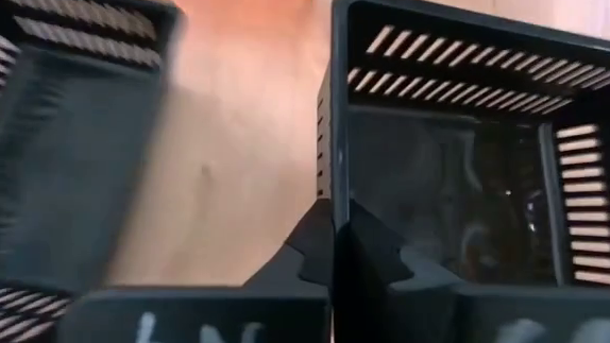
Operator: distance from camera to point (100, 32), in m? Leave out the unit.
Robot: 0.172
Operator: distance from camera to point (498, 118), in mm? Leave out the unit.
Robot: 202
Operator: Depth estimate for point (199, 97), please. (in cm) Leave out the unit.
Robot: 20.1
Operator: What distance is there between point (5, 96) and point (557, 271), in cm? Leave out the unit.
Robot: 32.1
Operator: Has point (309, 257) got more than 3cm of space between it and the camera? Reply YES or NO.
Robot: YES
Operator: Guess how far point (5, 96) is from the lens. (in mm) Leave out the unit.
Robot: 181
